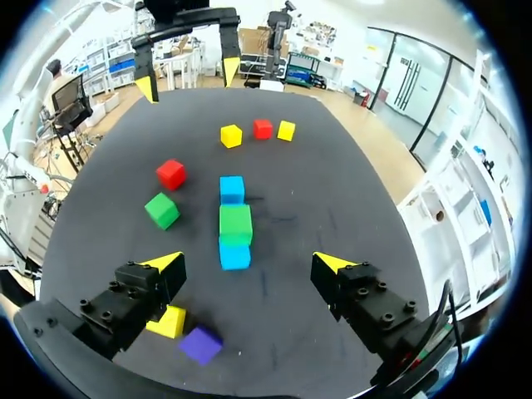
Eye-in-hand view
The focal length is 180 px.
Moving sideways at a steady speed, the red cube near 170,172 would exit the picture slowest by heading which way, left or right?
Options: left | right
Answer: right
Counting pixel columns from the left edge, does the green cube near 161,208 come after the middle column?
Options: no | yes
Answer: no
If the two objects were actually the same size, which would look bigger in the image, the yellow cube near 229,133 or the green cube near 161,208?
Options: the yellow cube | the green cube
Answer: the green cube
